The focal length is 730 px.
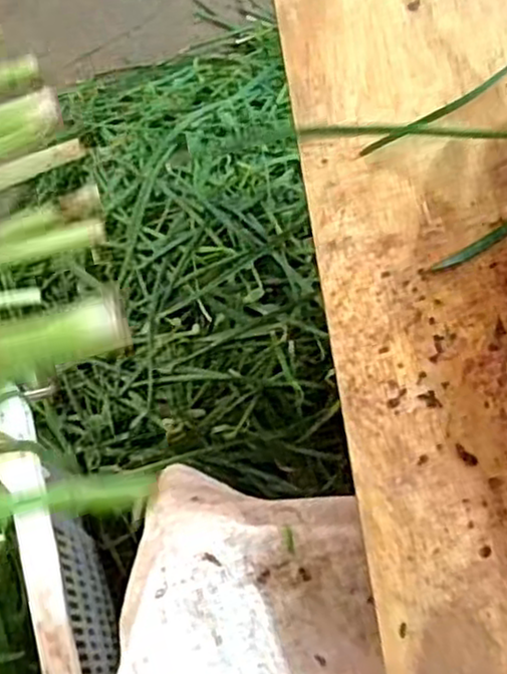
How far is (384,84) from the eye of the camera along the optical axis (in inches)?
21.02

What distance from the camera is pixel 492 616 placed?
1.282ft

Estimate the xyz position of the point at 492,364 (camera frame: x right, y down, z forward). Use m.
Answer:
(0.147, 0.017, 0.442)

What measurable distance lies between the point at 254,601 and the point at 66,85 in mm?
1032

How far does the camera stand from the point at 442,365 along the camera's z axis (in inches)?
17.51

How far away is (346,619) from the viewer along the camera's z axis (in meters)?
0.450

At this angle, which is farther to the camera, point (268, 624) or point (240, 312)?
point (240, 312)

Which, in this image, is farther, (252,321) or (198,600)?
(252,321)

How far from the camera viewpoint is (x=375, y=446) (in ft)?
1.406

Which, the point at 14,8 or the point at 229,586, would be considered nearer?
the point at 229,586

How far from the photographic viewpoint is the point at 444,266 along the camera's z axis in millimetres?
472

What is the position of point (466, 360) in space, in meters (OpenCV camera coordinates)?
(0.131, 0.014, 0.445)

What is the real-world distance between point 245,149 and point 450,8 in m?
0.446

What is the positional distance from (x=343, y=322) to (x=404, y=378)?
0.173 feet

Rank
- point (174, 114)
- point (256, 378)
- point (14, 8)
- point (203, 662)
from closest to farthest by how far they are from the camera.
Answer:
point (203, 662) < point (256, 378) < point (174, 114) < point (14, 8)

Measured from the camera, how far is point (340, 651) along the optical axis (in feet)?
1.442

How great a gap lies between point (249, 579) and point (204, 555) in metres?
0.032

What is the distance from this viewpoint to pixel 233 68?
112.3cm

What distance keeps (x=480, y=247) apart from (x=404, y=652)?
0.816 feet

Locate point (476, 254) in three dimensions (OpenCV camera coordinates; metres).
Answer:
(0.147, -0.055, 0.471)

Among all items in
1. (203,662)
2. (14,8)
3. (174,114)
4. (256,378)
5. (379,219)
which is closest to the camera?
(203,662)

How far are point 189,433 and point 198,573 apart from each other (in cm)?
34.0

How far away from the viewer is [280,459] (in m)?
0.801
